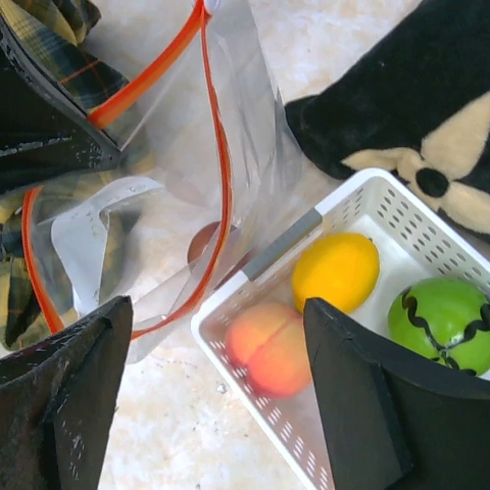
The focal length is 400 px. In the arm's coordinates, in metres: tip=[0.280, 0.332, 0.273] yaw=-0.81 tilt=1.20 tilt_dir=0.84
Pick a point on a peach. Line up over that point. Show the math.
Peach: at (265, 339)
Spot straight below the gripper: (264, 344)
Gap right in the image ≈ 0.001 m
Gap up in the image ≈ 0.003 m
Image right, in the arm's axes = (cos(yaw), sin(yaw)) = (cos(-0.81), sin(-0.81)) = (0.689, -0.724)
Image up, in the arm's axes = (-sin(yaw), cos(yaw)) = (0.724, 0.689)
Move = gap right × image right + gap up × image up = 0.001 × (0.689, -0.724) + 0.003 × (0.724, 0.689) = (0.003, 0.001) m
New position = tip + move = (0.280, 0.332) + (0.003, 0.001) = (0.283, 0.333) m
Length of the move = √(0.003² + 0.001²) = 0.003 m
Lined up already (within 0.02 m)? 0.003 < 0.02, so yes
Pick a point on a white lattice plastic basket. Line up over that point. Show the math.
White lattice plastic basket: at (420, 247)
Spot straight below the gripper: (264, 344)
Gap right in the image ≈ 0.139 m
Gap up in the image ≈ 0.086 m
Image right, in the arm's axes = (cos(yaw), sin(yaw)) = (cos(-0.81), sin(-0.81)) = (0.689, -0.724)
Image up, in the arm's axes = (-sin(yaw), cos(yaw)) = (0.724, 0.689)
Move = gap right × image right + gap up × image up = 0.139 × (0.689, -0.724) + 0.086 × (0.724, 0.689) = (0.158, -0.041) m
New position = tip + move = (0.280, 0.332) + (0.158, -0.041) = (0.438, 0.291) m
Length of the move = √(0.158² + (-0.041)²) = 0.163 m
Lined up already (within 0.02 m)? 0.163 ≥ 0.02, so no
